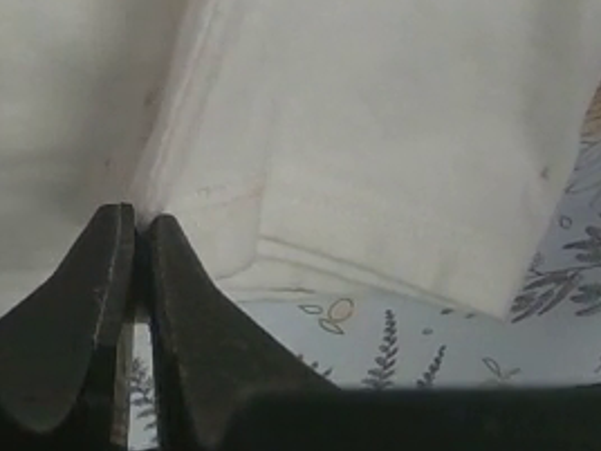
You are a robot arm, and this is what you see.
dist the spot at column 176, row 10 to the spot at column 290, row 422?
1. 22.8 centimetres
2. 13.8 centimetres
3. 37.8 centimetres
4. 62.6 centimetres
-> 2
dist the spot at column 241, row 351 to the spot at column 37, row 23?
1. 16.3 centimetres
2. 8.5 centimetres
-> 2
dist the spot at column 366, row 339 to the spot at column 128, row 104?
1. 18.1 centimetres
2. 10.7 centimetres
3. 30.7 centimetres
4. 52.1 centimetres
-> 2
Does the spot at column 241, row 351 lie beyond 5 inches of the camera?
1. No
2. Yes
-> 1
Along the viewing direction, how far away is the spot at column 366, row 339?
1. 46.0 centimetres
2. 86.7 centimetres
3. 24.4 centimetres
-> 3
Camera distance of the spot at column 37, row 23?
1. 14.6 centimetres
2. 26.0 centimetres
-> 1
